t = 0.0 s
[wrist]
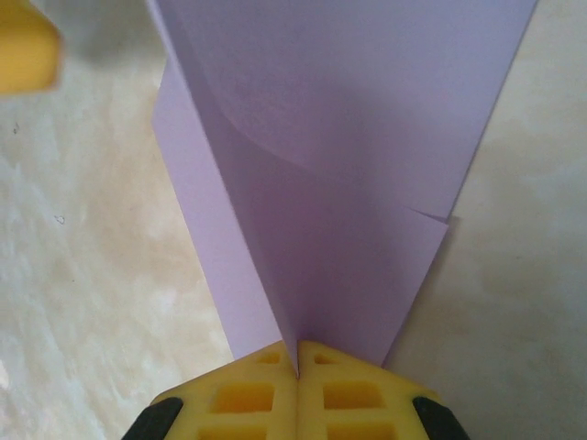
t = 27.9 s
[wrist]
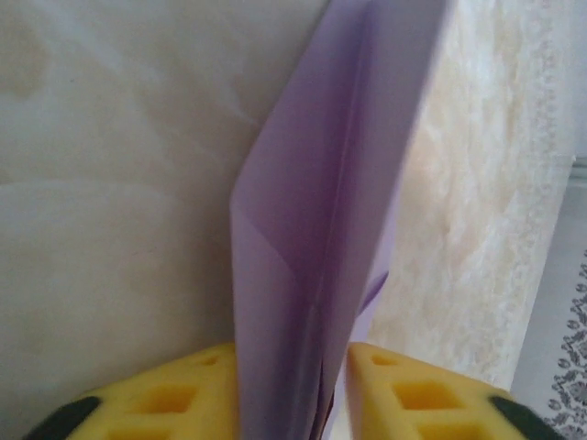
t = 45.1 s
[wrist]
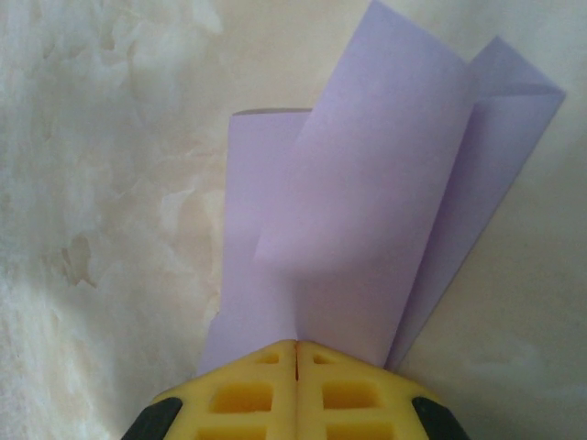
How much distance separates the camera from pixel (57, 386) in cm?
22.3 cm

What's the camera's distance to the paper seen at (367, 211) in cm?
7.7 cm

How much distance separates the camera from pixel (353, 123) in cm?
7.7 cm

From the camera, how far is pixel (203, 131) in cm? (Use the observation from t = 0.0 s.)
11.0 cm

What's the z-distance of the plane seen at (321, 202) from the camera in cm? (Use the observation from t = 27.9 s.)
11.1 cm

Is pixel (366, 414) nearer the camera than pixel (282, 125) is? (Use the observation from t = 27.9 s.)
yes

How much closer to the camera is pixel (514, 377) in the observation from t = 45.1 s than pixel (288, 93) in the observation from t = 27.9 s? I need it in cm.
3.8 cm

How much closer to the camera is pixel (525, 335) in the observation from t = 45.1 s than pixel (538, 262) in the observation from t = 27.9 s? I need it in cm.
40.8 cm

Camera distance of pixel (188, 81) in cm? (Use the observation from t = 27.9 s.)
8.1 cm

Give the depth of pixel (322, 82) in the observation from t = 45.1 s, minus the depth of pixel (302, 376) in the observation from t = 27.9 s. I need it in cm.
-2.4 cm

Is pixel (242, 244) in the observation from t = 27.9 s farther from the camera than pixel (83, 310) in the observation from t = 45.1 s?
no

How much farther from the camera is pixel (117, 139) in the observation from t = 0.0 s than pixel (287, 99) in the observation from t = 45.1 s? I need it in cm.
4.0 cm

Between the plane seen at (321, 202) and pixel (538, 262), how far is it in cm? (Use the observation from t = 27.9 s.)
48.1 cm

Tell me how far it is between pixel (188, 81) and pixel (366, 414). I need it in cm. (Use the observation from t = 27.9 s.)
8.2 cm

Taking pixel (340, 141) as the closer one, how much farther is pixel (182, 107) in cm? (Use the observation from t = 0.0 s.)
2.7 cm

